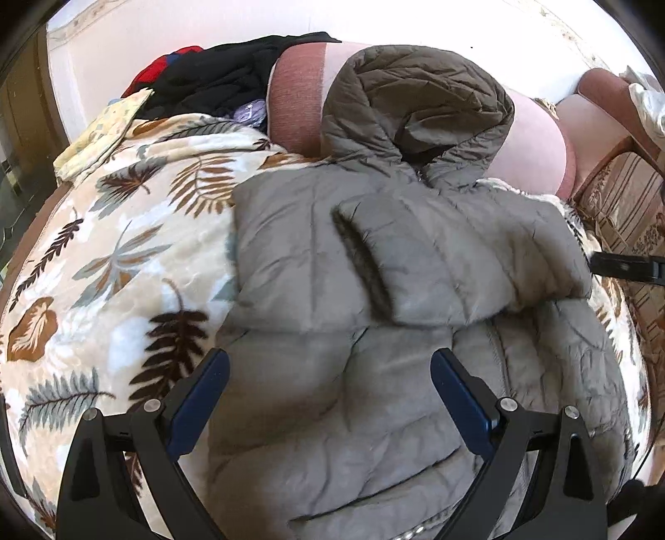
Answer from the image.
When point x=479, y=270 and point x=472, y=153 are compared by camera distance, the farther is point x=472, y=153.
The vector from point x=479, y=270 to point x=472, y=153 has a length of 9.8 in.
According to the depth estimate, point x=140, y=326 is 6.9 in from the camera.
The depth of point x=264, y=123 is 17.2 in.
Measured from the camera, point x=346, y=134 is 12.4 in away.
